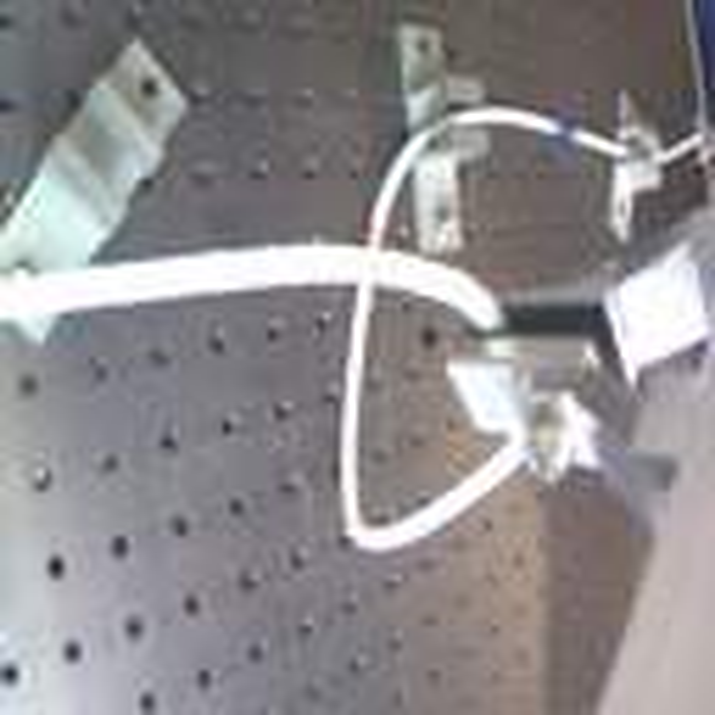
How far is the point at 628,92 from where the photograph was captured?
1.452 ft

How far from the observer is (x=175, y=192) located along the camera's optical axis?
0.222 m

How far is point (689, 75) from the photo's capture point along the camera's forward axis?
1.744 feet

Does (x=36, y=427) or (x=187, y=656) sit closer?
(x=36, y=427)

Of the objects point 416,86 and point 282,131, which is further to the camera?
point 416,86

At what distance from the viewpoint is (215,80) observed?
0.231m

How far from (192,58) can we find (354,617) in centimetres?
20.3

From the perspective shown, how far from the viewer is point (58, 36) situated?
0.629ft

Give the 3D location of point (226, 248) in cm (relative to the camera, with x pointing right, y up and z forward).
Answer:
(-5.2, 3.5, 23.6)

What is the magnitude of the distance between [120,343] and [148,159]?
5.4 cm

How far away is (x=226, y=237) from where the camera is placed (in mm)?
236

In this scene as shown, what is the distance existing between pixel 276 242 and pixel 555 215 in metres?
0.209

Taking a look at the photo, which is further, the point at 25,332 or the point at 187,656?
the point at 187,656

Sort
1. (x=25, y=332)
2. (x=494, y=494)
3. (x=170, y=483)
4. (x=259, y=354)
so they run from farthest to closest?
1. (x=494, y=494)
2. (x=259, y=354)
3. (x=170, y=483)
4. (x=25, y=332)

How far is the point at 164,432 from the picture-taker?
8.75 inches

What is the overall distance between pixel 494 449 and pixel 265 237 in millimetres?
168

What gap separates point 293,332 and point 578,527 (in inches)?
9.80

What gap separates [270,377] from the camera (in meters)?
0.249

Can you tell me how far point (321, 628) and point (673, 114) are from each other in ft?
1.577

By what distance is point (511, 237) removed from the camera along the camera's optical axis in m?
0.343

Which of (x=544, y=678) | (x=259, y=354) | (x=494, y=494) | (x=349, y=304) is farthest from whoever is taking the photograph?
(x=544, y=678)

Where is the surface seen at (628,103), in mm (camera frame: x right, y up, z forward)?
(224, 159, 436)

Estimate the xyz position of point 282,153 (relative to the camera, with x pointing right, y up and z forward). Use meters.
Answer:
(-0.031, 0.068, 0.250)
